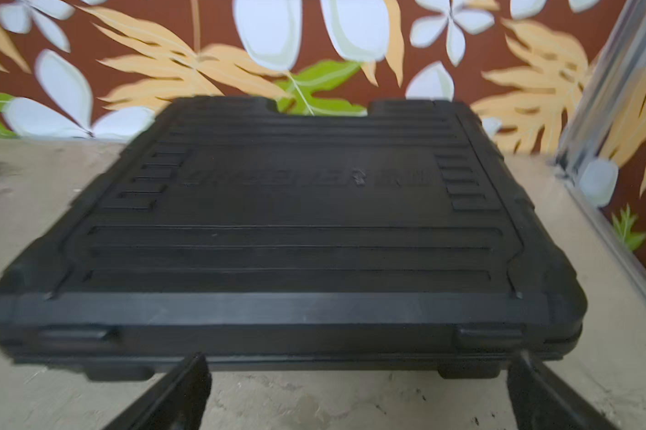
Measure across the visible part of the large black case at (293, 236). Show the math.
Actual span ≈ 34.7 cm
Opposite edges: (37, 239), (549, 235)
Span in pixels = √((549 − 37)² + (239 − 235)²) = 512 px
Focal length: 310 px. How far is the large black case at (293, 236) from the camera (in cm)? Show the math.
Distance = focal length × actual span ÷ span in pixels = 310 × 34.7 ÷ 512 = 21.0 cm
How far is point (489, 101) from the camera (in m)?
0.430
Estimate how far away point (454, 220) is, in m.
0.227
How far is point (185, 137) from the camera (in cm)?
29.9
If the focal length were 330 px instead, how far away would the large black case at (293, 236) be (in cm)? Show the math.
Distance = focal length × actual span ÷ span in pixels = 330 × 34.7 ÷ 512 = 22.4 cm
